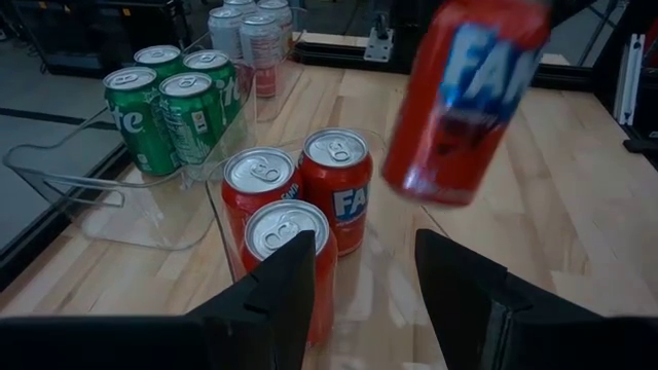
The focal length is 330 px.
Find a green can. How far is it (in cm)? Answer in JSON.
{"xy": [131, 85], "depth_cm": 35.6}
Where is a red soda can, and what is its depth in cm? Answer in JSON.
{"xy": [478, 56], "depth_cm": 17.0}
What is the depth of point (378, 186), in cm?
43.4
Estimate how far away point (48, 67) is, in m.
2.63
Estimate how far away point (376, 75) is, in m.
0.67
